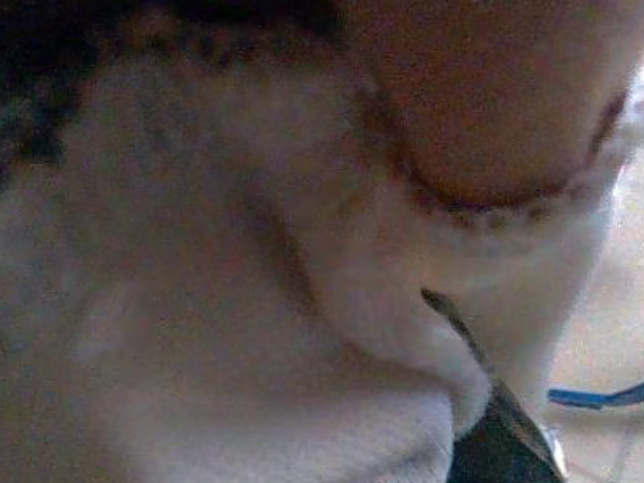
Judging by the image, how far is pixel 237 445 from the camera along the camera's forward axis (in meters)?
0.06

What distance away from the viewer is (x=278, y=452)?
0.180ft

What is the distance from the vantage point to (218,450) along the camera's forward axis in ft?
0.18

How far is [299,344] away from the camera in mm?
58

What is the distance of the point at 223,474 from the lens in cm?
5.5

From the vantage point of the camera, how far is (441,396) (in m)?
0.06

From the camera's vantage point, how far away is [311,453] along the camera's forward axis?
0.179 feet

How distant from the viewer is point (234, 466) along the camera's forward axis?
0.180 ft
